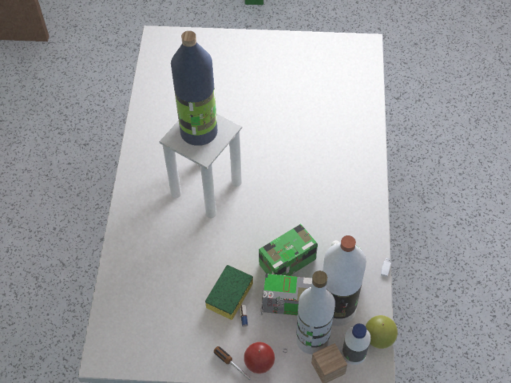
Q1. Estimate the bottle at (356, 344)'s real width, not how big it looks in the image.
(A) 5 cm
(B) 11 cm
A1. (A)

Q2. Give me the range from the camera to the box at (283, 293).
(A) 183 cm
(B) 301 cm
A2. (A)

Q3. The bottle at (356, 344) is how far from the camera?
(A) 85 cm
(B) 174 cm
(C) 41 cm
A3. (B)

